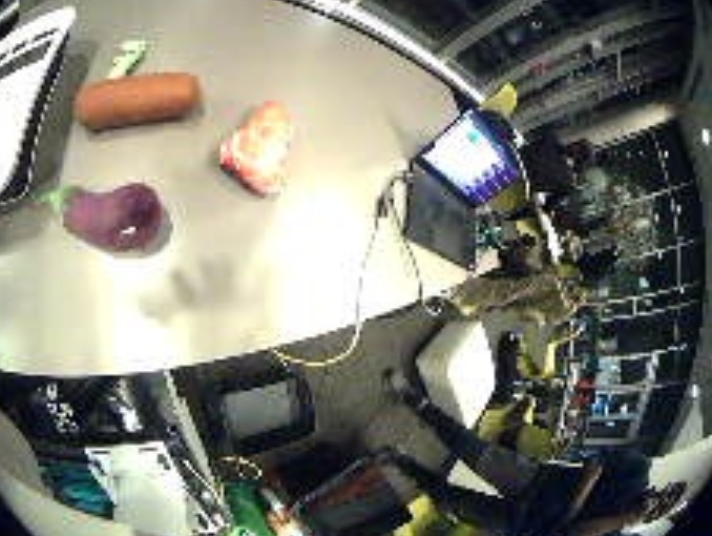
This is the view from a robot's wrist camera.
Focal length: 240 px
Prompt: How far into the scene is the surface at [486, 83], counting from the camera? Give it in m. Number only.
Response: 2.42

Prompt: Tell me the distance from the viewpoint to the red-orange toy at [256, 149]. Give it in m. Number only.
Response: 0.32

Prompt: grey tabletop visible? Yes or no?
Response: yes

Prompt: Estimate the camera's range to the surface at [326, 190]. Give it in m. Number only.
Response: 0.47

